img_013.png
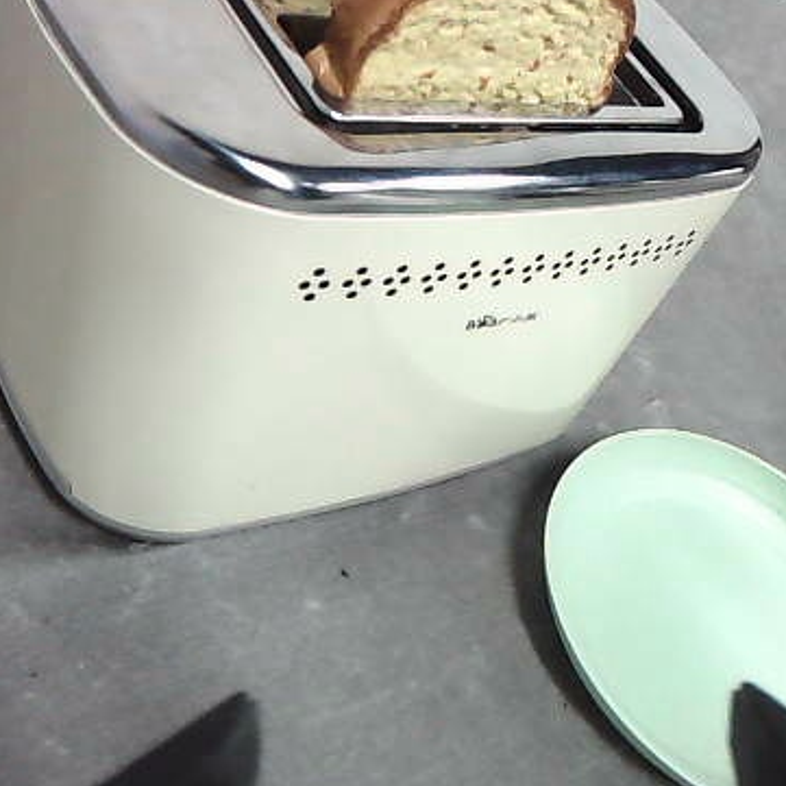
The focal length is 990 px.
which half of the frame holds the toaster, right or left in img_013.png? Left.
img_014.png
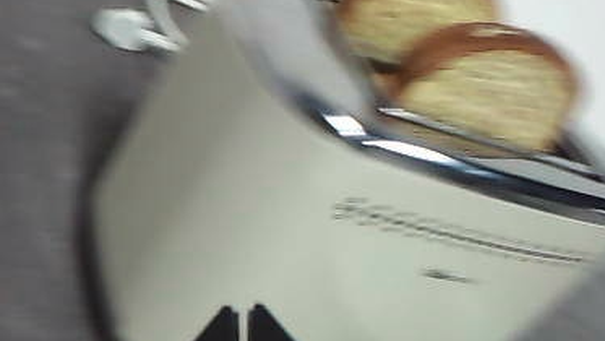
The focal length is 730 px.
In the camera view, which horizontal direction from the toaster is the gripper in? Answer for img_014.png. Left.
